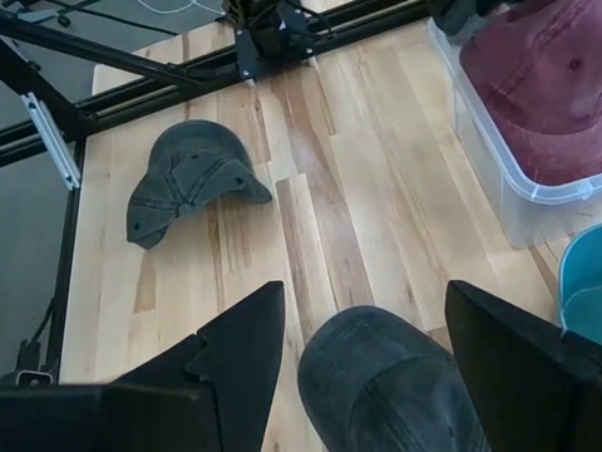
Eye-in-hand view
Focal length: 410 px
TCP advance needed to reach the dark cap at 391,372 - 19.7 centimetres.
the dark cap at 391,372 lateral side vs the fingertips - Right.
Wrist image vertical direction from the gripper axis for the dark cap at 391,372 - Down.
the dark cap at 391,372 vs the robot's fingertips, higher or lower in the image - Lower.
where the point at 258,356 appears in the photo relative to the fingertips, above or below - Below.
